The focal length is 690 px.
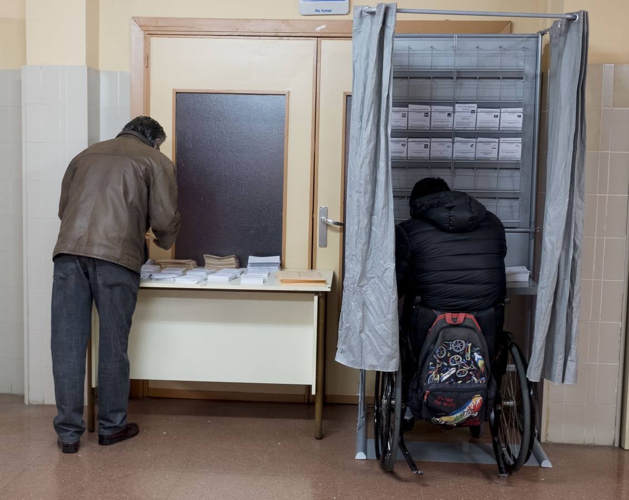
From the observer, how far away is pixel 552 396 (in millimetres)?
3439

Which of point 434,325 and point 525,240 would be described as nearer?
point 434,325

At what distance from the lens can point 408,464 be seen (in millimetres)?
3100

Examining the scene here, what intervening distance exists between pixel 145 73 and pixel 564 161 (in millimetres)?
2379

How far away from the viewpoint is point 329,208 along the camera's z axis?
398cm

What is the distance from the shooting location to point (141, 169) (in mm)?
3188

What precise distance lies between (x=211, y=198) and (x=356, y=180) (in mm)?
1431

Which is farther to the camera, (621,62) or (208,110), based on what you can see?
(208,110)

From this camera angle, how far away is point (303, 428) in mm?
3609

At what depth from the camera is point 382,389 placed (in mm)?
3109

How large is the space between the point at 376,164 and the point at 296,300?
3.16 ft

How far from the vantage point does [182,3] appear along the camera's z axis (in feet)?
12.8

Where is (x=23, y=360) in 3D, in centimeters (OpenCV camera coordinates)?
(-171, 65, 405)

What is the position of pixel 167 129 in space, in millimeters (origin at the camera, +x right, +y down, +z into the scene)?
(-845, -696, 3967)

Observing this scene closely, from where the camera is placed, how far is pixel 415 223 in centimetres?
293

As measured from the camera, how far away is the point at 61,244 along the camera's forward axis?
10.2ft

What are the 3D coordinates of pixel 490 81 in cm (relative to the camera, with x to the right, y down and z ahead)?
(90, -86, 352)

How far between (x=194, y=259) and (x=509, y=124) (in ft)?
6.26

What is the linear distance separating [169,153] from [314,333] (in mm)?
1416

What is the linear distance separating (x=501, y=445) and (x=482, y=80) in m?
1.79
